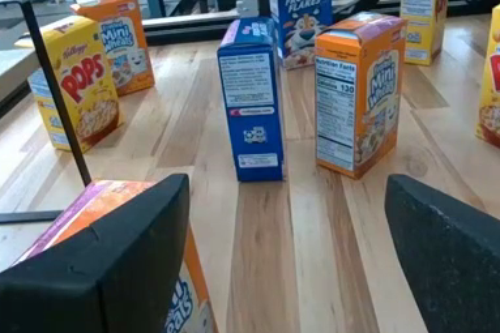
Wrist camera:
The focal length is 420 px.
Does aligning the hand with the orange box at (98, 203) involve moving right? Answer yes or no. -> No
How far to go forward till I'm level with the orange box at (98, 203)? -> Looks like 4.8 cm.
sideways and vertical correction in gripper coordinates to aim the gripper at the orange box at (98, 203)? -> It's 7.2 cm left and 3.1 cm down in the gripper's frame.
